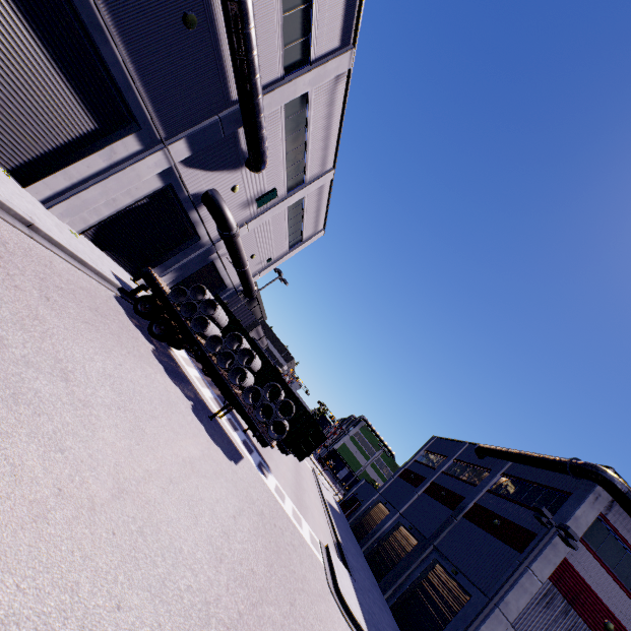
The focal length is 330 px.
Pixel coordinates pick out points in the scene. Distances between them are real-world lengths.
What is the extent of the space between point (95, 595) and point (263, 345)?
60677mm

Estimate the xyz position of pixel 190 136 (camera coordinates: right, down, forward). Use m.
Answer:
(-5.12, -7.33, 13.34)

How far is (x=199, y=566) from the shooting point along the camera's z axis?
593 cm

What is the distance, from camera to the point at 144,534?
517 cm

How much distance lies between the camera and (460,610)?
17.7 m

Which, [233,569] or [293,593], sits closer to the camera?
[233,569]

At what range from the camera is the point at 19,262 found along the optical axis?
25.3 ft

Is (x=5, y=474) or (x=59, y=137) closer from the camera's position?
(x=5, y=474)

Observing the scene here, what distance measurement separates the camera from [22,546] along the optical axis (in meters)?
3.37

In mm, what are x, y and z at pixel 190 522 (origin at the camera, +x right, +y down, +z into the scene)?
(-2557, 4235, 6677)

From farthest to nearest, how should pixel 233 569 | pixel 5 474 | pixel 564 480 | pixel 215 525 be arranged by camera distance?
pixel 564 480 → pixel 215 525 → pixel 233 569 → pixel 5 474

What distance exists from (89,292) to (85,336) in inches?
137

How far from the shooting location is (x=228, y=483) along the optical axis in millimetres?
10407

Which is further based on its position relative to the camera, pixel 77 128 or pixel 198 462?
pixel 77 128

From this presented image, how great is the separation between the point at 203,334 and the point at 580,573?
23.0 m

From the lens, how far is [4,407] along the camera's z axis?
172 inches

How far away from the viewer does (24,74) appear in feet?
29.6

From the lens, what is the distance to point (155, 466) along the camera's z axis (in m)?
6.96

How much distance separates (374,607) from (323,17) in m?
27.7

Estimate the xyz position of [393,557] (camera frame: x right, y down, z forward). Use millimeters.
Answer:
(6455, 19953, 26836)

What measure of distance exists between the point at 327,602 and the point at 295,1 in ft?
71.2

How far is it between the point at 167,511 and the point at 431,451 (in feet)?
127

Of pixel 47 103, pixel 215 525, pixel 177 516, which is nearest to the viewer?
pixel 177 516
